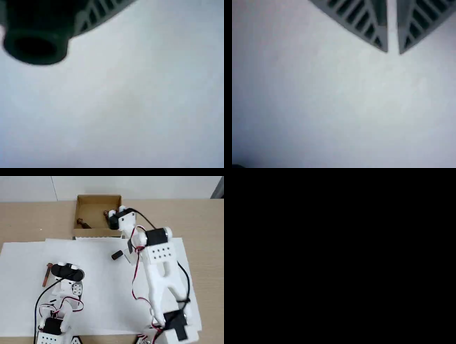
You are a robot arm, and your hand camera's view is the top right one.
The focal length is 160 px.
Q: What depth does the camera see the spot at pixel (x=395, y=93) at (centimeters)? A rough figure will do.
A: 19
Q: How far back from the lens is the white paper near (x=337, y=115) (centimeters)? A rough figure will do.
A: 18
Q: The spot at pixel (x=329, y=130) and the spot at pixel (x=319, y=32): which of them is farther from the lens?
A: spot at pixel (x=319, y=32)
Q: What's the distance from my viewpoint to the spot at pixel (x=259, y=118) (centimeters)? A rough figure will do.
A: 18
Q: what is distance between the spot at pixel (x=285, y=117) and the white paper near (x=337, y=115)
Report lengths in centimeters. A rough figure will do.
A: 6
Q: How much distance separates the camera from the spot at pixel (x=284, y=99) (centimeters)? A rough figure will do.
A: 18
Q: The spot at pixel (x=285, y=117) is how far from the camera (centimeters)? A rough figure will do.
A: 18
